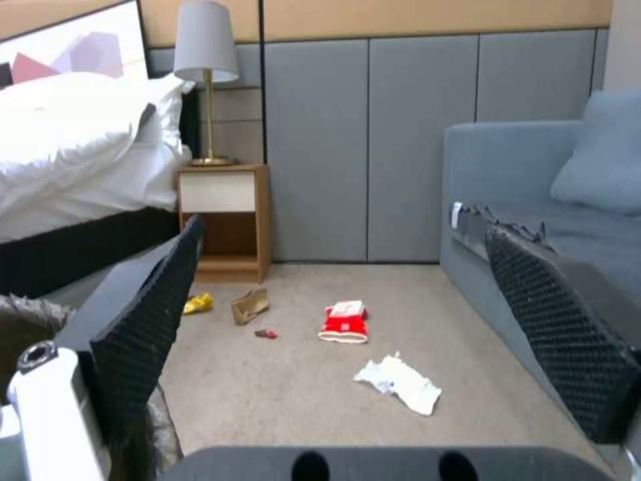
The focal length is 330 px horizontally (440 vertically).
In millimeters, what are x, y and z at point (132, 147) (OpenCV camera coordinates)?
(-736, -275, 1257)

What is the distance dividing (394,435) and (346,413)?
4.58 inches

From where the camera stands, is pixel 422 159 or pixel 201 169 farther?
pixel 422 159

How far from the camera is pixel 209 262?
158.7 centimetres

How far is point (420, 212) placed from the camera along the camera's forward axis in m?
1.75

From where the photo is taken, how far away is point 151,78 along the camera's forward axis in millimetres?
1691

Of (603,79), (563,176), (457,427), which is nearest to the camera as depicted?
(457,427)

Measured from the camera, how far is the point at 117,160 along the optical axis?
1121 millimetres

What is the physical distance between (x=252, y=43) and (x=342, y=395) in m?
1.42

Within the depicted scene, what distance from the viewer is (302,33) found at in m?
1.66

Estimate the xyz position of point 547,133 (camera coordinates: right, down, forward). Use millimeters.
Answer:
(1012, -360, 1433)

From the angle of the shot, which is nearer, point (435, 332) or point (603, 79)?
point (435, 332)

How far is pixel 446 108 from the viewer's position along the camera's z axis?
1.66 metres

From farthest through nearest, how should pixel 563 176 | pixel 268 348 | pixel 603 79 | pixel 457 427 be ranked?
pixel 603 79 > pixel 563 176 > pixel 268 348 > pixel 457 427

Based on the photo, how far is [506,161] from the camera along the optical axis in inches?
57.60

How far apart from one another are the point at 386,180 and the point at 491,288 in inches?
30.20

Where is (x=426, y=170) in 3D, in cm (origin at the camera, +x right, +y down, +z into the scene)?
(55.6, -27.9, 170.8)

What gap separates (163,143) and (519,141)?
1.61 m

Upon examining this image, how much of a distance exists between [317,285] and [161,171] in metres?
0.78

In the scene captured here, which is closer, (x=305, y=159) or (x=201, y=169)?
(x=201, y=169)

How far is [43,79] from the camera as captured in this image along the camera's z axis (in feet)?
4.02

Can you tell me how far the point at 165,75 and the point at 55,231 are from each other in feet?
3.24

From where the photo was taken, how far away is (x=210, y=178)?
1.47 m
